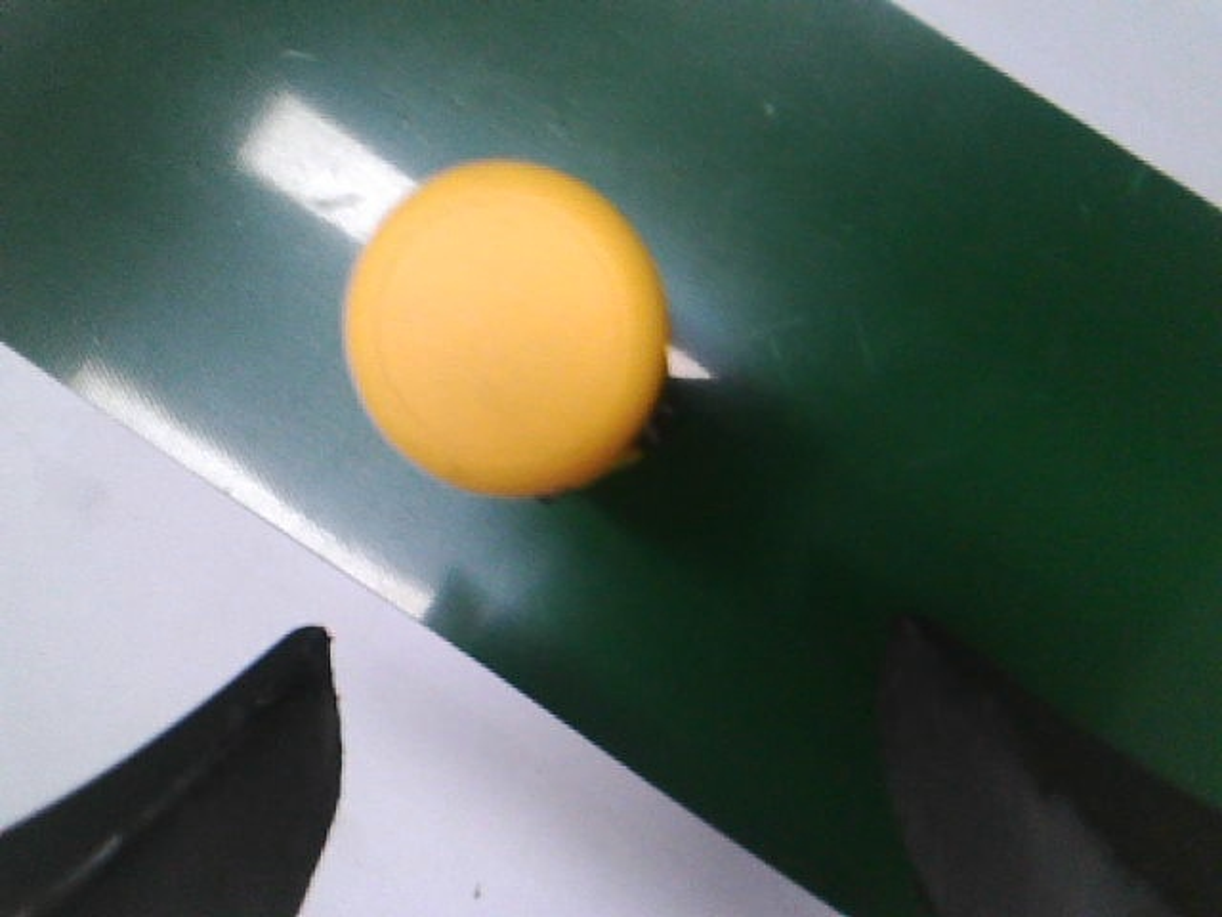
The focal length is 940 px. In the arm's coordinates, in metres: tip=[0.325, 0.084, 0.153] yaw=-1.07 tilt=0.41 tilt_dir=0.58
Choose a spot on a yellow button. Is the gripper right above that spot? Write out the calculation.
Yellow button: at (506, 333)
Spot straight below the gripper: (637, 615)
Error right in the image: about -0.009 m
Error up in the image: about 0.040 m
Image right, in the arm's axes = (cos(yaw), sin(yaw)) = (cos(-1.07), sin(-1.07)) = (0.480, -0.877)
Image up, in the arm's axes = (-sin(yaw), cos(yaw)) = (0.877, 0.480)
Move = error right * image right + error up * image up = -0.009 * (0.480, -0.877) + 0.040 * (0.877, 0.480) = (0.031, 0.027) m
Target = tip + move = (0.325, 0.084) + (0.031, 0.027) = (0.356, 0.111) m
Length of the move = sqrt(0.031^2 + 0.027^2) = 0.041 m
Lined up (within 0.02 m)? 0.041 >= 0.02, so no
